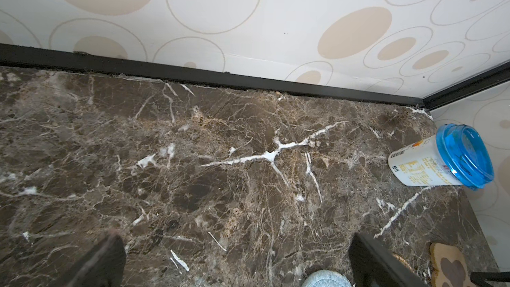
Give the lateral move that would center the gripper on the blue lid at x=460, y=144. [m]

0.326 right

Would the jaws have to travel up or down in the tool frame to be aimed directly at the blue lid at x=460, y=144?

down

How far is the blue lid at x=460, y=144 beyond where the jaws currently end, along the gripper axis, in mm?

220

